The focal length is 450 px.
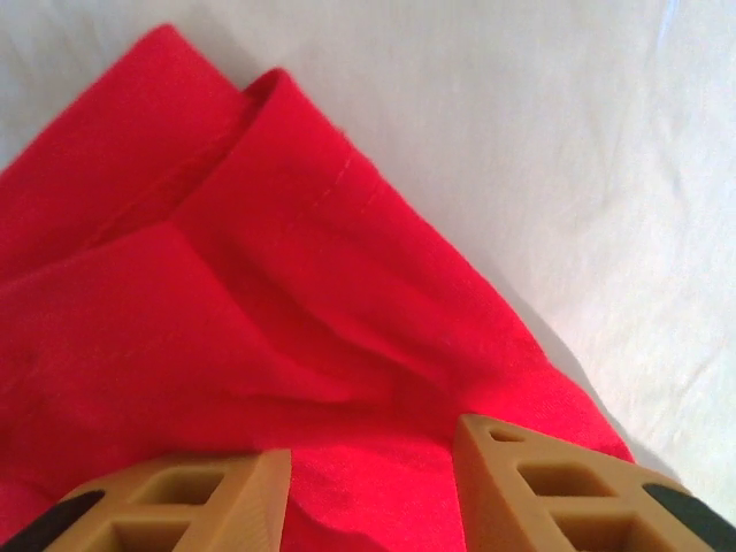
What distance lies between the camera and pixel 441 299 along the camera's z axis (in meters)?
0.093

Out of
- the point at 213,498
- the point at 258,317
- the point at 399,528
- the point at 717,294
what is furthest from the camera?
the point at 717,294

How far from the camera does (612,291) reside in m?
0.118

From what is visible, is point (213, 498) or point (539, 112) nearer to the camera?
point (213, 498)

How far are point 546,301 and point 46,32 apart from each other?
10.9 cm

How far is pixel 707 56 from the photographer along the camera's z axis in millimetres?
102

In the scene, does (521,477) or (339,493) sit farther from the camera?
(339,493)

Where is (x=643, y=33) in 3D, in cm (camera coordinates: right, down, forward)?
(5.9, -5.1, 9.4)

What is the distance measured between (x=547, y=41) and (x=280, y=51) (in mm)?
53

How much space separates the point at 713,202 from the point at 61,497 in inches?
6.56

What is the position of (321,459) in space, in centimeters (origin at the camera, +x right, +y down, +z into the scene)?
(-0.9, 4.1, 9.8)

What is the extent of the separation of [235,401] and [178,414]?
0.010 meters

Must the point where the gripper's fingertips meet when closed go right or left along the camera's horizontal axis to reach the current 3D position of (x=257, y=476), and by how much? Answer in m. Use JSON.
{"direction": "left", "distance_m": 0.018}

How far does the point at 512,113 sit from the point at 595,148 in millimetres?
25

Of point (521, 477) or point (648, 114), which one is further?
point (648, 114)

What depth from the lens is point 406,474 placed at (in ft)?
0.347

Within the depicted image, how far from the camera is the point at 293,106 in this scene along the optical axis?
0.073 meters

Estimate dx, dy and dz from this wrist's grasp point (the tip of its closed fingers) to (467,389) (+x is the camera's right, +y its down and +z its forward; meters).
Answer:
(0.023, -0.008, 0.007)

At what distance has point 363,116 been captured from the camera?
3.12 inches

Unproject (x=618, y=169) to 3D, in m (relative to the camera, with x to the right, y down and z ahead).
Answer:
(0.060, -0.024, 0.104)

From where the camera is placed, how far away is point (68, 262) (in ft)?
0.230

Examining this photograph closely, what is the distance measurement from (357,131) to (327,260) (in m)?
0.024

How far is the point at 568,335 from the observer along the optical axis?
118 millimetres

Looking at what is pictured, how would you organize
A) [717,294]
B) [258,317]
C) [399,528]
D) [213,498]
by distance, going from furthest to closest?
[717,294] > [399,528] > [258,317] > [213,498]

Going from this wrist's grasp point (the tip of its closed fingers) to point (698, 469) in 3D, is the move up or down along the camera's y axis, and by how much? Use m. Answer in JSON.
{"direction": "down", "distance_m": 0.041}

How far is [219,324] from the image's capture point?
79 millimetres

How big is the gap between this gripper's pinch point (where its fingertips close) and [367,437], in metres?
0.005
